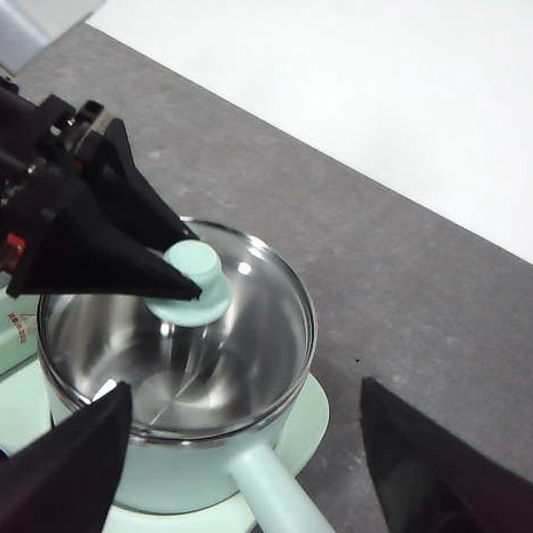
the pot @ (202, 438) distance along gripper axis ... 9.9 centimeters
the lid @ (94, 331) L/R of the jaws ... left
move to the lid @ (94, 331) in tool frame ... 9.6 centimeters to the left, 8.2 centimeters down, 19.0 centimeters forward
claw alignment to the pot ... 2.1 centimeters to the left, 9.2 centimeters down
